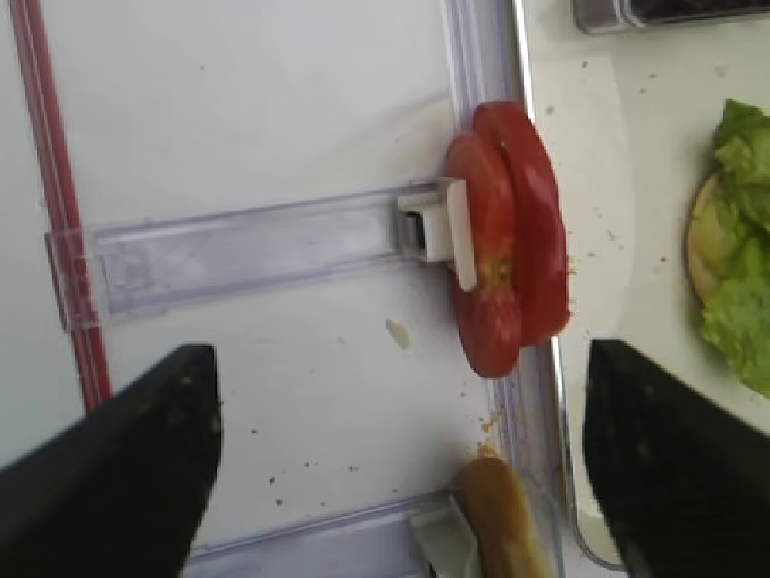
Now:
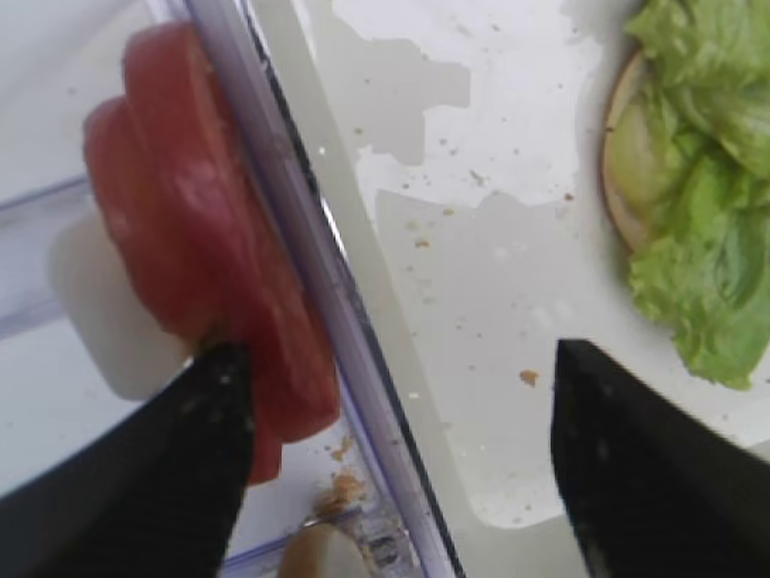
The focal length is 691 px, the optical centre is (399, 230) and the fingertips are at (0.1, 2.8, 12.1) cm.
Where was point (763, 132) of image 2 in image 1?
out of view
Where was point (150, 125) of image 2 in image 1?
[511, 142]
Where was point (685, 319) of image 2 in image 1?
[737, 343]
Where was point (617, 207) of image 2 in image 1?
[696, 266]
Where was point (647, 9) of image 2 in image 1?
[727, 144]
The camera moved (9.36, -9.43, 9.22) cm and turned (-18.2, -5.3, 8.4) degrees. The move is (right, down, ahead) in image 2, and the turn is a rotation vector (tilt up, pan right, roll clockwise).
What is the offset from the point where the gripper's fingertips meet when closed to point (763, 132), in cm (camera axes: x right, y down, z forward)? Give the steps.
Match in image 1: out of view, so can't triangulate
Estimated depth ≈ 16.6 cm
Right of the camera ≈ 8.6 cm
Down from the camera ≈ -2.3 cm
Offset = (right, down, depth) - fingertips = (8.6, -2.3, 16.6) - (0.1, 2.8, 12.1) = (8.5, -5.1, 4.5) cm
Would closing now pinch that exact spot? no
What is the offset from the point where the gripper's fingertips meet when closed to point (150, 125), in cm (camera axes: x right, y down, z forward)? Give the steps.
Match in image 1: (511, 142)
Lens distortion: small
With the camera's turn undone = (511, 142) rotated by (18.2, 5.3, -8.4) degrees = (560, -126)
Shift in x = 560 - 150 = 410 px
Pixels from centre = 560 - 399 = 161 px
Depth = (focal length * move right - pixels from centre * move ahead) / shift = (691 * 9.36 - 161 * 9.22) / 410 = (6467.76 - 1484.42) / 410 = 4983.34 / 410 = 12.2 cm
Right of the camera = (x - centre x) * depth / focal length = (150 - 399) * 12.2 / 691 = -4.4 cm
Down from the camera = (y - centre y) * depth / focal length = (125 - 230) * 12.2 / 691 = -1.9 cm
Offset = (right, down, depth) - fingertips = (-4.4, -1.9, 12.2) - (0.1, 2.8, 12.1) = (-4.5, -4.7, 0.1) cm
Would closing now pinch that exact spot? no
